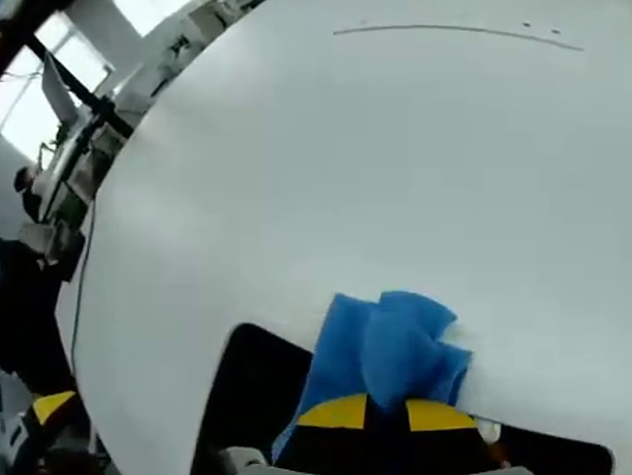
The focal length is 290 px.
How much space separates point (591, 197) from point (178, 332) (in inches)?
11.91

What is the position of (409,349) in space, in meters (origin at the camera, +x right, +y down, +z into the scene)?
(0.033, 0.041, 0.097)

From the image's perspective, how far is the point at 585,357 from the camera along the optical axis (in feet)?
0.281

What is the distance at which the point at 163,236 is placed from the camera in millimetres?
268

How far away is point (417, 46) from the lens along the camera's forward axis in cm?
23.7

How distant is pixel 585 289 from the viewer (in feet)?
0.324

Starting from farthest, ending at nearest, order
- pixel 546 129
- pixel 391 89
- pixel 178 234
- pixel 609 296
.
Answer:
pixel 178 234, pixel 391 89, pixel 546 129, pixel 609 296

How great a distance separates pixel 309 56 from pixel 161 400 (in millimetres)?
385

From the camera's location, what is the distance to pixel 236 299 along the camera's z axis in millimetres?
191

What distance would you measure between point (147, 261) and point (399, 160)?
0.254 metres

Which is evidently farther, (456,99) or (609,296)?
(456,99)

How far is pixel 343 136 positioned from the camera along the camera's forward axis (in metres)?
0.213

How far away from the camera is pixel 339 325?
0.126 m

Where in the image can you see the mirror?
[238, 392]

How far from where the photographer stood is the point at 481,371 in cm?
11.0

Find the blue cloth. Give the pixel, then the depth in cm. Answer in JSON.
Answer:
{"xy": [384, 343], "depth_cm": 10.0}

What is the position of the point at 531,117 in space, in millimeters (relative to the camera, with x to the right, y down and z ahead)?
(145, -91, 153)

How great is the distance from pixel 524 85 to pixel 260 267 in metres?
0.246
